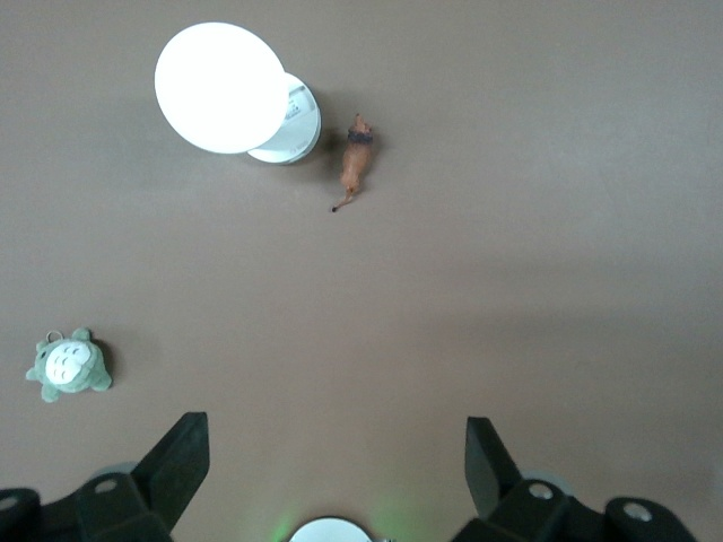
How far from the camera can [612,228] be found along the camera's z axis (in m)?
0.64

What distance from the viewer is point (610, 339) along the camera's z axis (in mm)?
662

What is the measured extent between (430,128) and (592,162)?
23.6cm

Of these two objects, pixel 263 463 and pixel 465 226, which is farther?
pixel 263 463

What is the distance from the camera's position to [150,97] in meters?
0.61

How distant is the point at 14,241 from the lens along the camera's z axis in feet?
2.11

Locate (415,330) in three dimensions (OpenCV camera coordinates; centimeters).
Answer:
(7.6, 8.2, 66.2)

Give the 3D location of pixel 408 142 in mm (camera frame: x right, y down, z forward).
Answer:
(61, -188, 617)

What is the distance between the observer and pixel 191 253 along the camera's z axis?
2.118 feet

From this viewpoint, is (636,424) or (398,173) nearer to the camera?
(398,173)

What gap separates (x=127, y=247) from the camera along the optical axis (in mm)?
645

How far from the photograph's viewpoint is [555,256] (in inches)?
25.29

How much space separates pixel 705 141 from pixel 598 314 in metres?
0.28

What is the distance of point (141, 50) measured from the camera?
59.8cm

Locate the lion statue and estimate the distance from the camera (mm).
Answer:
(358,162), 569 mm

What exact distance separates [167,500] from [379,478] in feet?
2.12

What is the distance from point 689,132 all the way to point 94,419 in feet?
3.26

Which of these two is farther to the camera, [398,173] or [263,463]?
[263,463]
